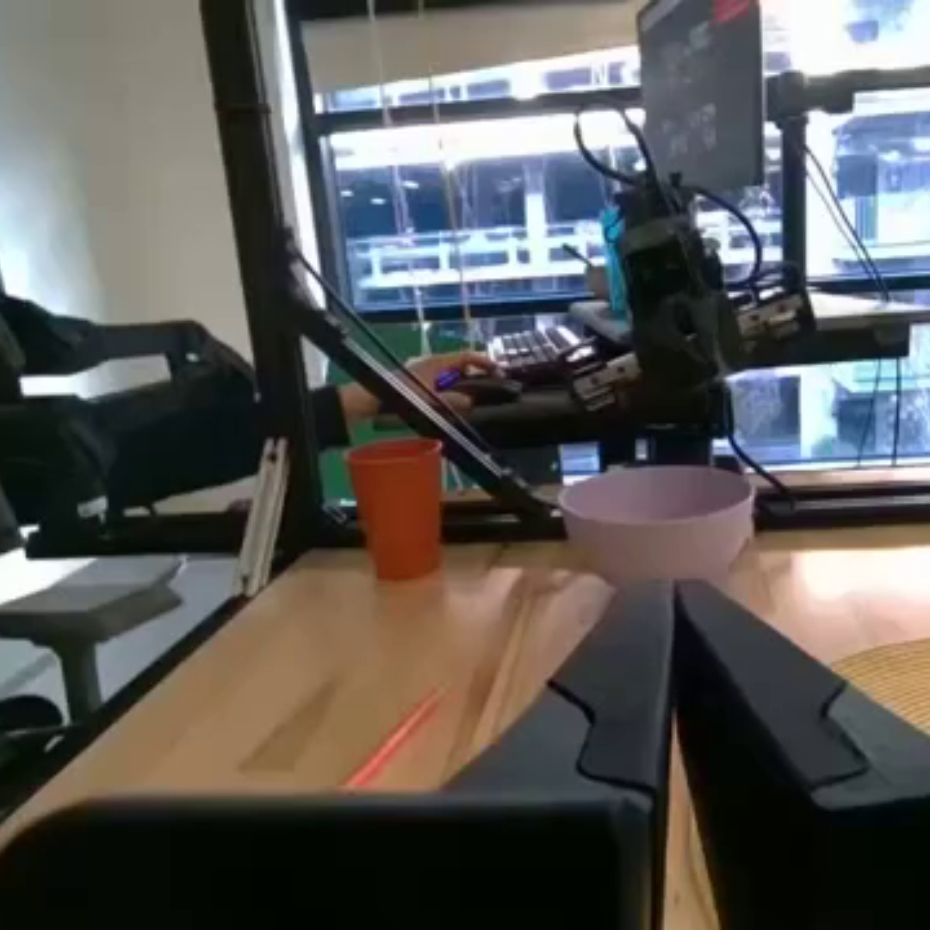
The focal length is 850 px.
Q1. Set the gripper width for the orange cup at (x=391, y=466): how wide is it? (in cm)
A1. 6.5

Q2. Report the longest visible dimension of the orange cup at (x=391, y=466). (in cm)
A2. 11.9

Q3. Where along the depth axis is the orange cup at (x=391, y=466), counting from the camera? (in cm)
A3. 65.2

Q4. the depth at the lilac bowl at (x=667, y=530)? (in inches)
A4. 23.0

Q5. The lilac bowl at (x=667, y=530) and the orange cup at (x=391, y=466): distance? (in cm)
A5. 22.2

